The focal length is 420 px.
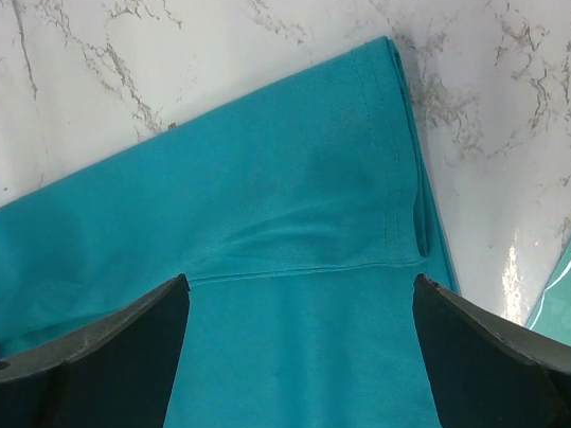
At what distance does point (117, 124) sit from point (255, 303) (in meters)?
0.15

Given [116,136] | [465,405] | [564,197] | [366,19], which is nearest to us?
[465,405]

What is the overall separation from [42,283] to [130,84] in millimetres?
166

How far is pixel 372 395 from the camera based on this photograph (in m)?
0.23

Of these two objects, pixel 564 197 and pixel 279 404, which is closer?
pixel 564 197

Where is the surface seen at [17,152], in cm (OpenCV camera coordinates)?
(-19.7, -4.5, 31.4)

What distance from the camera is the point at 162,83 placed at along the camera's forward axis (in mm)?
255

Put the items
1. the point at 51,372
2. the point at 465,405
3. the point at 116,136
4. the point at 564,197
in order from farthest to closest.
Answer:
the point at 116,136, the point at 564,197, the point at 465,405, the point at 51,372

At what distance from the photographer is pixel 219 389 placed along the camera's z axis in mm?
270

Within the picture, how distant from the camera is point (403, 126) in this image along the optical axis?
0.642 ft

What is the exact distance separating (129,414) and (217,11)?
0.688ft

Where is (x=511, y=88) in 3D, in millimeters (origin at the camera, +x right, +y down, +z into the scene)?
(102, -57, 183)

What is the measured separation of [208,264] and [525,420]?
20.4 centimetres

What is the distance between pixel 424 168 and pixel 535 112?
0.05m

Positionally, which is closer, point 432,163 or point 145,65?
point 432,163

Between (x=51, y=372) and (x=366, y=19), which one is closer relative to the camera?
(x=51, y=372)

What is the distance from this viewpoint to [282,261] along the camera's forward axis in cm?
23.4

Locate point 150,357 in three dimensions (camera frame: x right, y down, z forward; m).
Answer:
(-0.037, 0.039, 0.113)

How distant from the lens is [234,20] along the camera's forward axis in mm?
231

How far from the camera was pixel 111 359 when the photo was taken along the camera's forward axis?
92 mm

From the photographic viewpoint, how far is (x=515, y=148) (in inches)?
7.27

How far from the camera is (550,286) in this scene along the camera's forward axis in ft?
0.61

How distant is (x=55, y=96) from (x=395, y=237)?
0.25 meters
